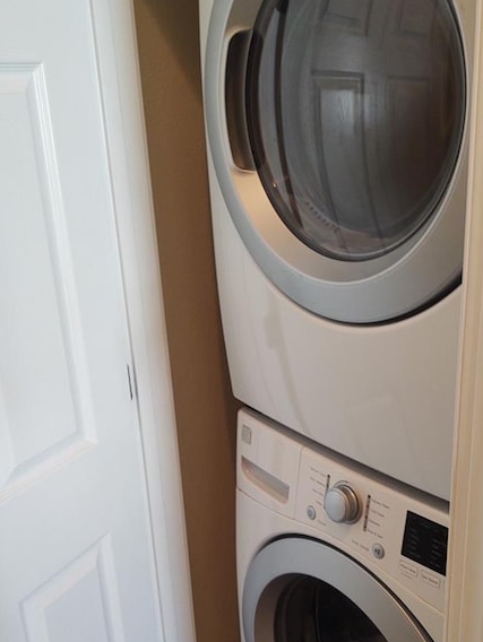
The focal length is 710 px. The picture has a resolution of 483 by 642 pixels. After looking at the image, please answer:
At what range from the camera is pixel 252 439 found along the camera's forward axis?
1.17 metres

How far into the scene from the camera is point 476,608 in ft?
1.97

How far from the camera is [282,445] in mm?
1107

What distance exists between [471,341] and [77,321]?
2.05 feet

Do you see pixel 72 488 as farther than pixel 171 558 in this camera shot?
No

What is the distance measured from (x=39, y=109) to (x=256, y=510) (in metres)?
0.69

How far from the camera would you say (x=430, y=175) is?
80cm

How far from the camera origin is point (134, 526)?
1183 mm

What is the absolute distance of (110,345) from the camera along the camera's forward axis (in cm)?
110

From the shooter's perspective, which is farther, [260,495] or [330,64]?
[260,495]

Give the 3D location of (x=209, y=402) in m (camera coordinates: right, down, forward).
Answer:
(-0.06, 0.16, 1.36)

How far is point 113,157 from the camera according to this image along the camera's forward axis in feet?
3.54

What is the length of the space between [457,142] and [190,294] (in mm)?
634

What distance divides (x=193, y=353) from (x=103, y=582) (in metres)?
0.43

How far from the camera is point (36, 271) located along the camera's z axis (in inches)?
37.6

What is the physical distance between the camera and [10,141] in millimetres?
907

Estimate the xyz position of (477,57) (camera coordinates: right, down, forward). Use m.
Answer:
(0.17, -0.19, 0.53)

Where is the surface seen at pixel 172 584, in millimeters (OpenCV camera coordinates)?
(-129, 490, 1293)

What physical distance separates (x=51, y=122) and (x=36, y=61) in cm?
7

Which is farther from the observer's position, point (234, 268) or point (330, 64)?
point (234, 268)

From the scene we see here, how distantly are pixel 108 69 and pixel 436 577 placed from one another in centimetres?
83
